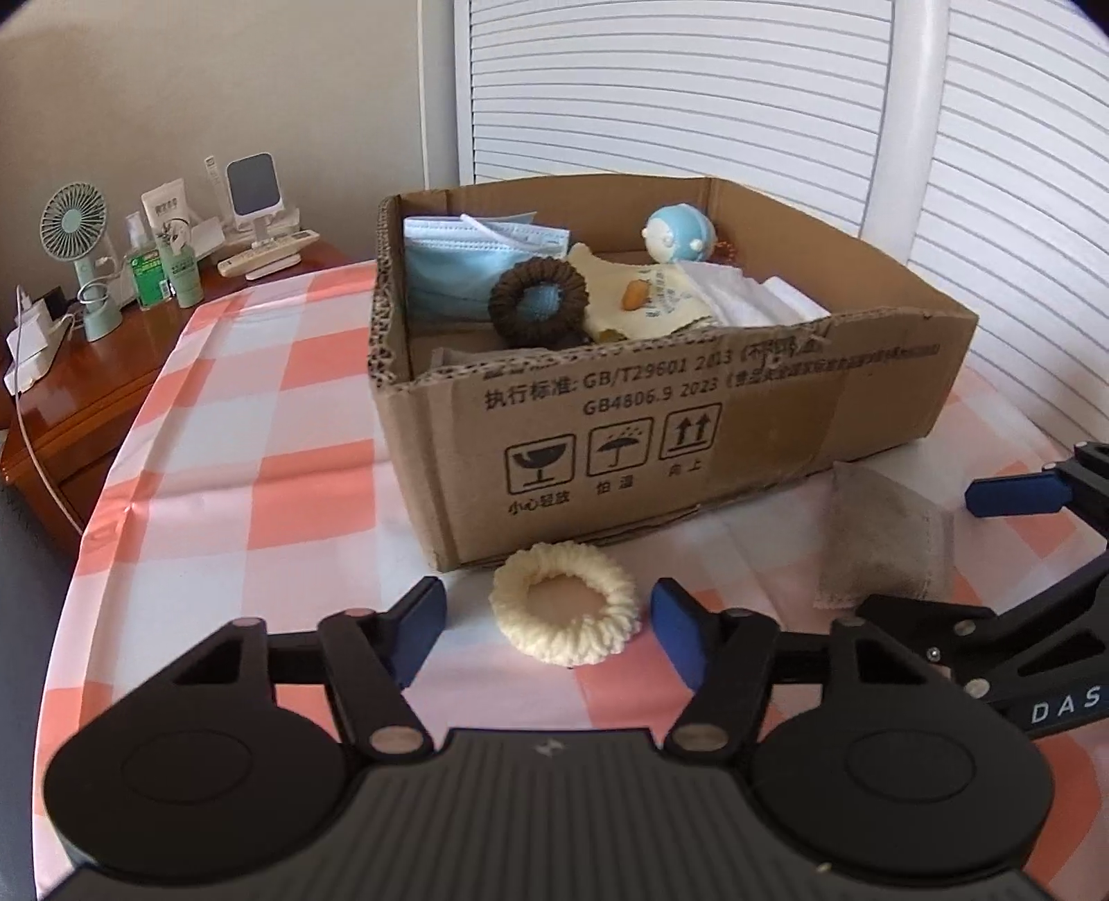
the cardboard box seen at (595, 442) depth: 147 millimeters.
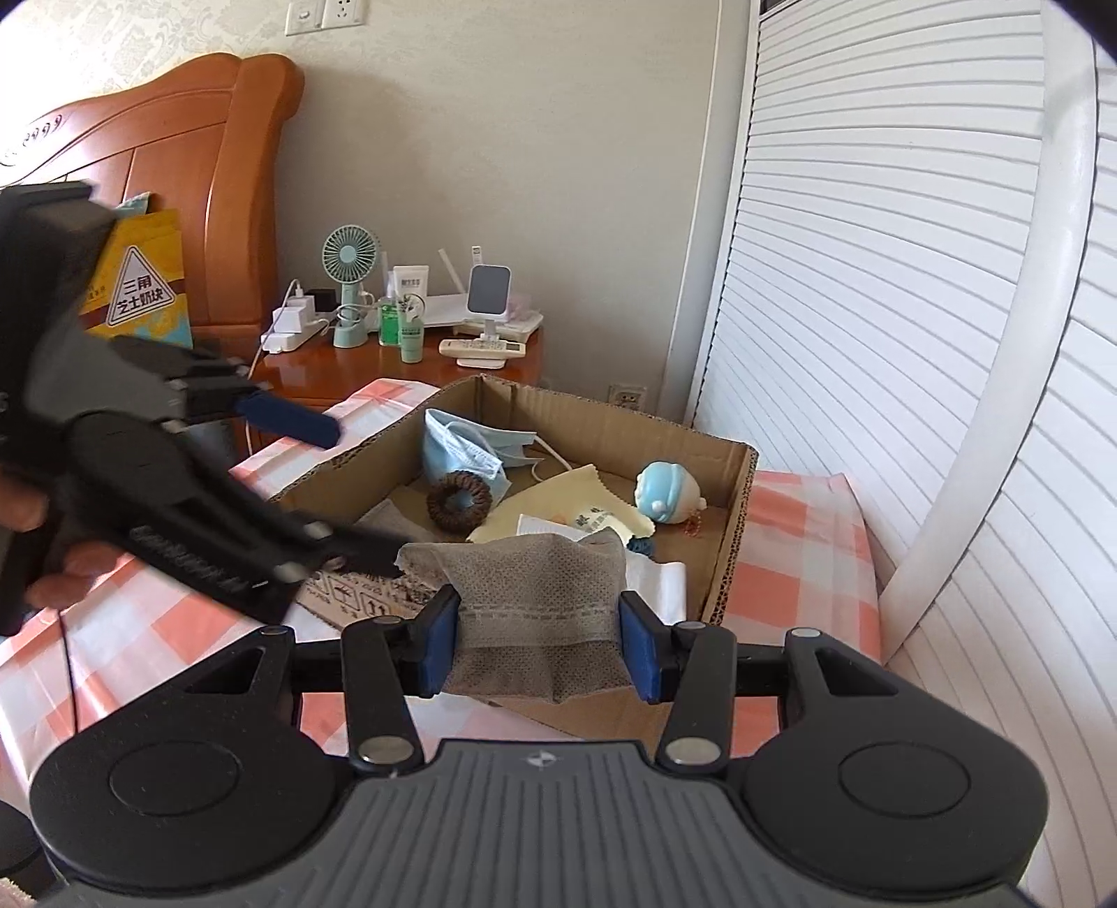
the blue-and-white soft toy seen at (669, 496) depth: 370 millimeters.
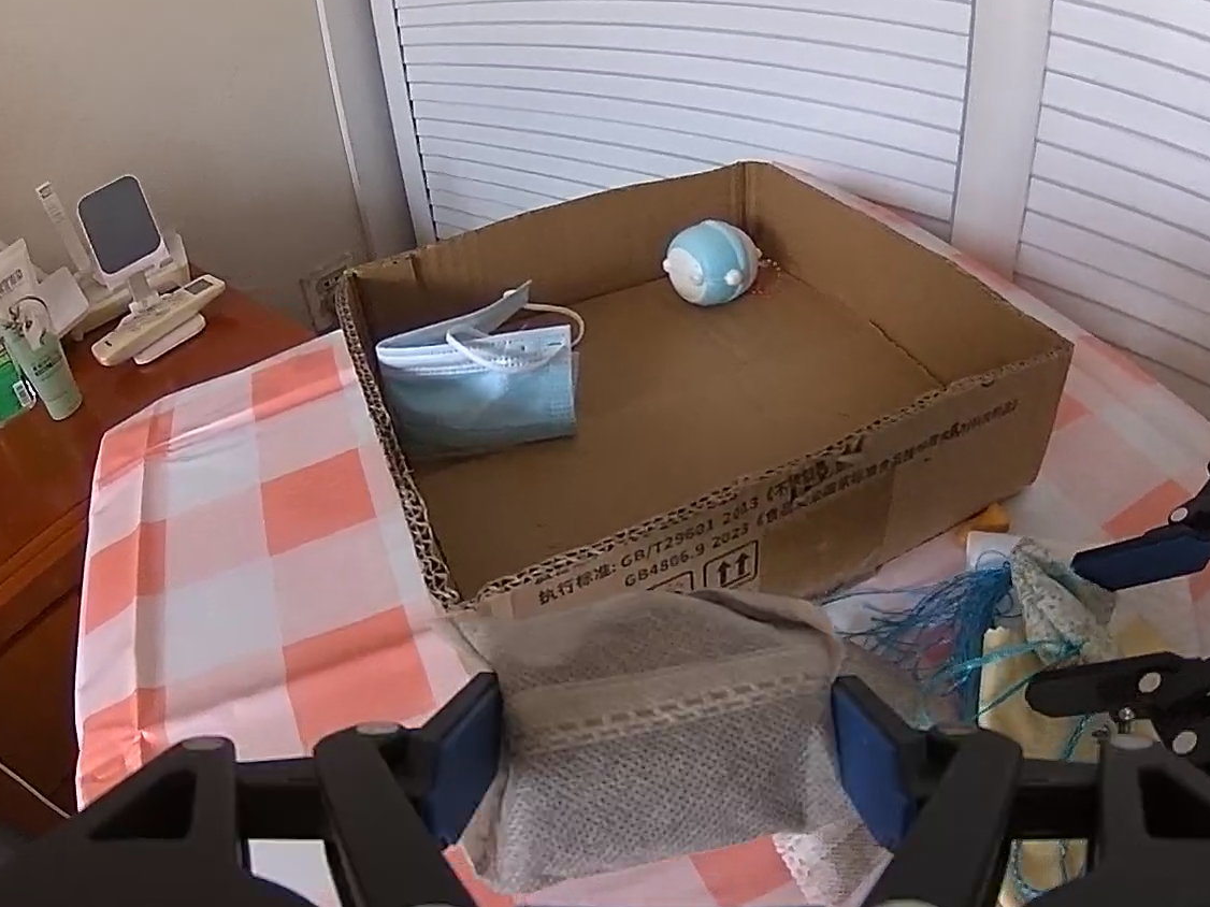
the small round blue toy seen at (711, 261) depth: 409 millimeters.
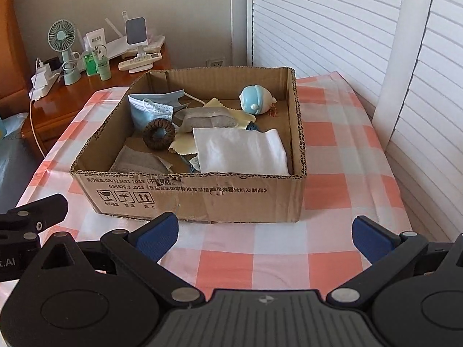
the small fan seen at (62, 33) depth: 593 millimeters.
